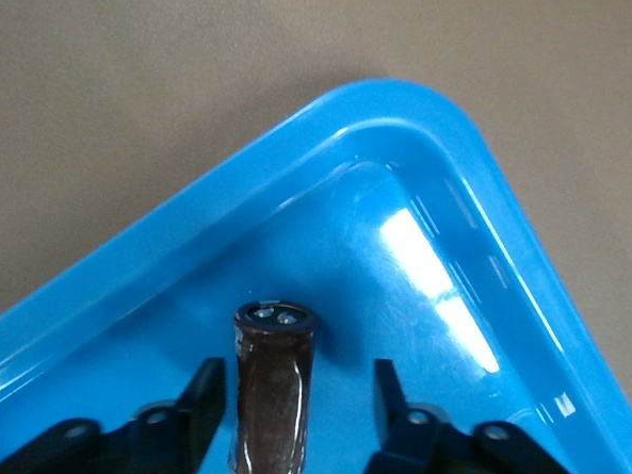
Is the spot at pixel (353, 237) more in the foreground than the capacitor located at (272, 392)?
no
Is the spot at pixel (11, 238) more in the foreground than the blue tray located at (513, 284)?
no
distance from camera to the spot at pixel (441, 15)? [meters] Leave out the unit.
0.146
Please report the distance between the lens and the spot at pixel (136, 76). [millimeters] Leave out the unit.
145
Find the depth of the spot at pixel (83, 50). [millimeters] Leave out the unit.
143
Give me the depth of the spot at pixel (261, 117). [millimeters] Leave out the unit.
150
